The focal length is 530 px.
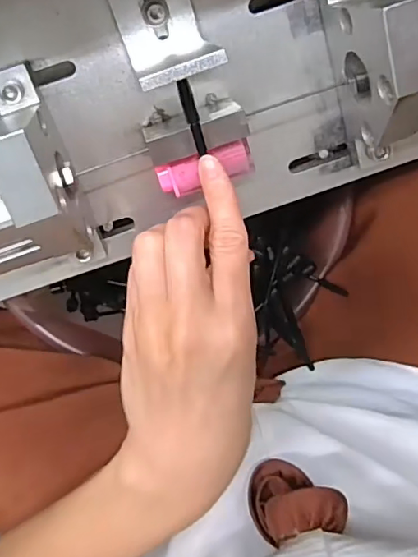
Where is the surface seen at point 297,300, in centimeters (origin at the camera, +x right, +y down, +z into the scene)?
(8.0, 1.7, 50.3)

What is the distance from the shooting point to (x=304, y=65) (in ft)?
0.883

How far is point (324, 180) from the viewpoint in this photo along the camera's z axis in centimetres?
30.2

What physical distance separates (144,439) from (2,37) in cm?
19.9

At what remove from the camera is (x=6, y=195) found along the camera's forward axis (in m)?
0.207

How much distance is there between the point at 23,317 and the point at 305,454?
0.903 ft

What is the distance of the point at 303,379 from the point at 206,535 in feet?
0.449

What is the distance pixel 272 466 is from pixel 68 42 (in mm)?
297

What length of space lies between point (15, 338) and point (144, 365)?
284mm

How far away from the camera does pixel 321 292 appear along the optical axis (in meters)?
0.499

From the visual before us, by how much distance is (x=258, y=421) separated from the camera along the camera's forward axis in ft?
1.341

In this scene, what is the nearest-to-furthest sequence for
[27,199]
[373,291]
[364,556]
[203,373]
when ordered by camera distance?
1. [27,199]
2. [203,373]
3. [364,556]
4. [373,291]

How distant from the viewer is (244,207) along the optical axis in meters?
0.301

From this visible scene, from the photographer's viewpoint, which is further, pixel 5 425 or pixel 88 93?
pixel 5 425

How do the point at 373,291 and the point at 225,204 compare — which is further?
the point at 373,291

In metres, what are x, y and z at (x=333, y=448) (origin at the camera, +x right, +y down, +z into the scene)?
(0.082, 0.110, 0.385)

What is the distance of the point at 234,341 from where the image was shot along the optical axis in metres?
0.228

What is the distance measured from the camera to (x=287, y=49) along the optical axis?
0.865 feet

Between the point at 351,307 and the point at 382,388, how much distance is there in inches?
3.01

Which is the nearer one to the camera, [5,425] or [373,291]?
[5,425]

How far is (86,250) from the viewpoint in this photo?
0.920 feet

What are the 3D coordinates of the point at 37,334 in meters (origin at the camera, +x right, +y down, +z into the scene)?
(-0.159, 0.050, 0.502)

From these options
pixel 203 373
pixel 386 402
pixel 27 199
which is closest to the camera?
pixel 27 199
